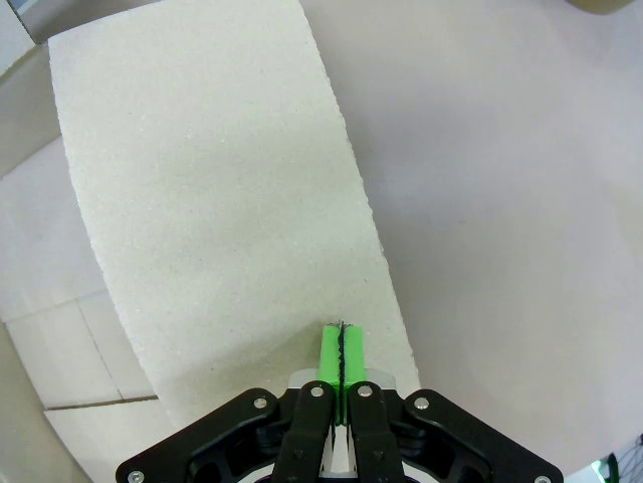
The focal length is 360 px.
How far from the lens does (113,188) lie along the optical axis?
4.96 inches

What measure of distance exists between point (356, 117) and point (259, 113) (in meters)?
0.09

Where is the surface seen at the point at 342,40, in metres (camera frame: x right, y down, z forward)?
(0.012, -0.130, 0.201)

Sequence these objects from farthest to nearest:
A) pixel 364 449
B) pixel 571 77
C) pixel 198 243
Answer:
1. pixel 571 77
2. pixel 198 243
3. pixel 364 449

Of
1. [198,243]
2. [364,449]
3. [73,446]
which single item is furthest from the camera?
[73,446]

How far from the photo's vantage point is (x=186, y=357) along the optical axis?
14.1 centimetres

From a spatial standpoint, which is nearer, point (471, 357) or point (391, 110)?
point (391, 110)

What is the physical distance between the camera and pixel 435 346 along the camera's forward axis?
235mm

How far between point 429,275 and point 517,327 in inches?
3.20

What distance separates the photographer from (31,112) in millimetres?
216

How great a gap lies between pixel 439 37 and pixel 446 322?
188 mm

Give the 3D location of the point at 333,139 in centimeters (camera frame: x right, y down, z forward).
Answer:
(0.5, -4.6, 14.7)

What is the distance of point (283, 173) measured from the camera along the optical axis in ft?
0.47

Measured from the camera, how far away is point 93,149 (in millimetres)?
122

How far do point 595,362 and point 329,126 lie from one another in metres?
0.28

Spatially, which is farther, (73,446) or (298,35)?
(73,446)

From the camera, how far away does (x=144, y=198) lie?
5.13 inches

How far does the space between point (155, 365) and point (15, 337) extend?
0.856 feet

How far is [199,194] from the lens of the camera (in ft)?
0.45

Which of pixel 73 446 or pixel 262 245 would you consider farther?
pixel 73 446

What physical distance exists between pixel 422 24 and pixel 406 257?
152mm

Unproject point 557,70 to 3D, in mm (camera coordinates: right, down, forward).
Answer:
(165, -125, 195)

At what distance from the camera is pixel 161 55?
4.96 inches
